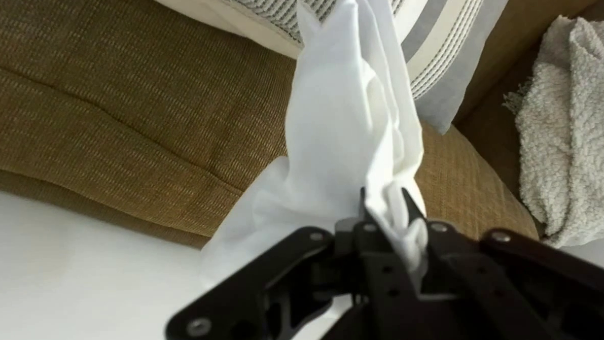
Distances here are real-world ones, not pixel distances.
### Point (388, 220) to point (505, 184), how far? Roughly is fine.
0.91 m

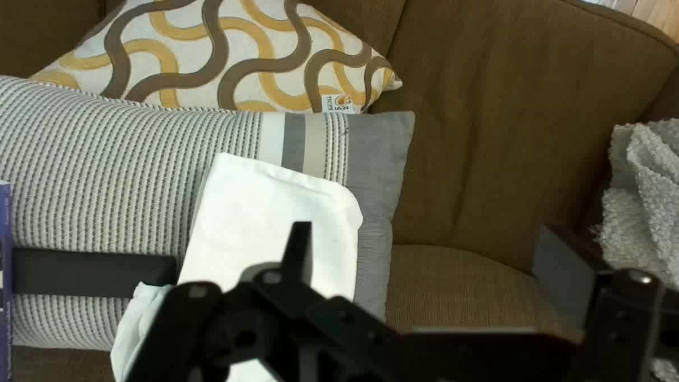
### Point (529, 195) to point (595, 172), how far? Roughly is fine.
0.14 m

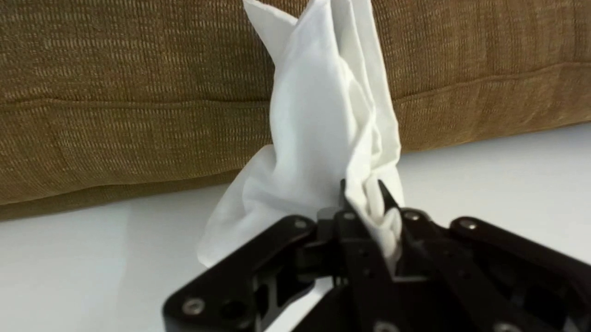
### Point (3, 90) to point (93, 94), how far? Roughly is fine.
0.07 m

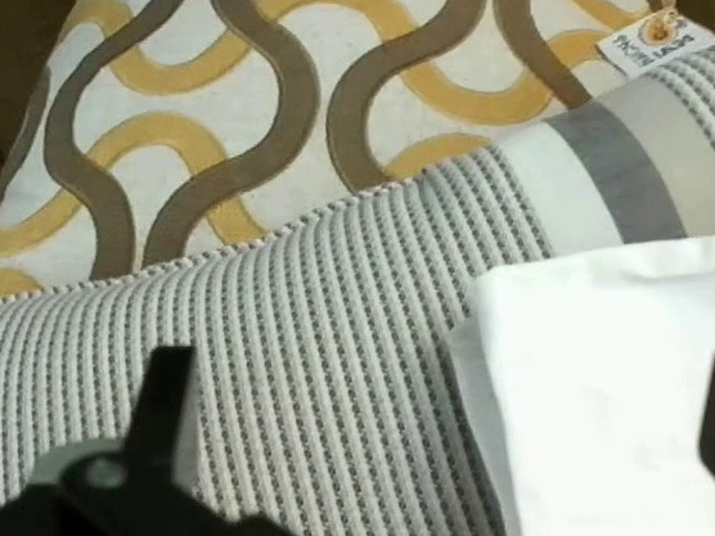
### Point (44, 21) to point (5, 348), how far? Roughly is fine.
0.43 m

